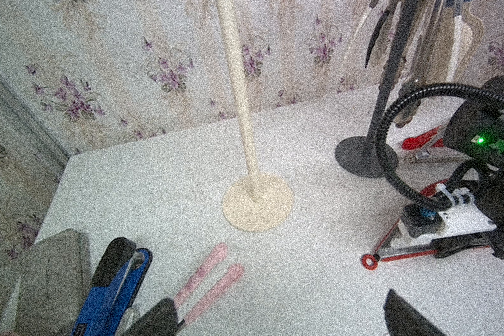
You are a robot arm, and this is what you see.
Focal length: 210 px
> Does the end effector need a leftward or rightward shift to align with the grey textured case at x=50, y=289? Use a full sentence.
Relative to my fingers, the grey textured case at x=50, y=289 is on my left.
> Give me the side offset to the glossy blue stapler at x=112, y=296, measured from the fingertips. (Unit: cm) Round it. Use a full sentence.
The left/right gap between the gripper fingers and the glossy blue stapler at x=112, y=296 measures 22 cm left.
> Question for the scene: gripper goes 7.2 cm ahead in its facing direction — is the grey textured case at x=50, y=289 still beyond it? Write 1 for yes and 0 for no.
1
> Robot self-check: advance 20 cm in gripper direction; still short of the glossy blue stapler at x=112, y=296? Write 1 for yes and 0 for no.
0
